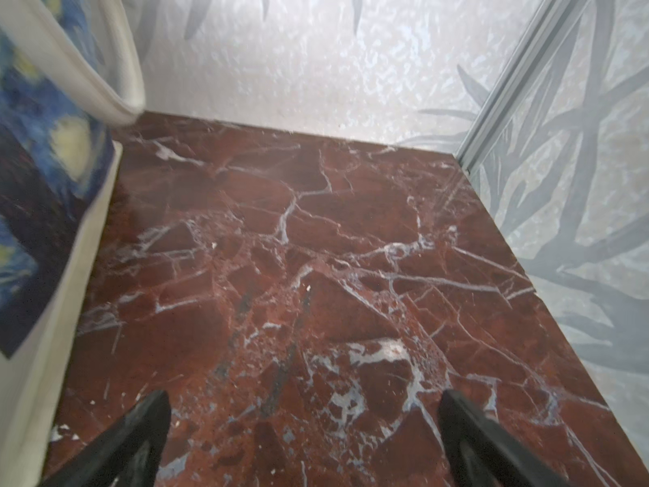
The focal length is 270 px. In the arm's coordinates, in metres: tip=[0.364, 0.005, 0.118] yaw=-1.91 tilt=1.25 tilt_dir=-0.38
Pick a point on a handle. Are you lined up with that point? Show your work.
Handle: pixel (25, 19)
Spot straight below the gripper: (282, 460)
Error right in the image ≈ -0.106 m
Error up in the image ≈ 0.084 m
Image right, in the arm's axes = (cos(yaw), sin(yaw)) = (cos(-1.91), sin(-1.91)) = (-0.333, -0.943)
Image up, in the arm's axes = (-sin(yaw), cos(yaw)) = (0.943, -0.333)
Move = error right × image right + error up × image up = -0.106 × (-0.333, -0.943) + 0.084 × (0.943, -0.333) = (0.115, 0.072) m
Goal = tip + move = (0.364, 0.005) + (0.115, 0.072) = (0.479, 0.077) m
Length of the move = √(0.115² + 0.072²) = 0.136 m
Lined up (within 0.02 m)? 0.136 ≥ 0.02, so no
